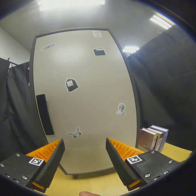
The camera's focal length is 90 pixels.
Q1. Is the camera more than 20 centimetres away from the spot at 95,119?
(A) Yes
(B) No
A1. A

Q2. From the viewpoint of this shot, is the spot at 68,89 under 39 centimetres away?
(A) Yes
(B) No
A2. A

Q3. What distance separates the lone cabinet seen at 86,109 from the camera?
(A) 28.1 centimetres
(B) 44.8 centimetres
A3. A

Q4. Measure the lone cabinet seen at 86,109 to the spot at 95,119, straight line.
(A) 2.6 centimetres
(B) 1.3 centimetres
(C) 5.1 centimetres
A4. C

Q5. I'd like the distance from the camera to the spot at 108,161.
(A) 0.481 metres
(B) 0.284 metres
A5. B

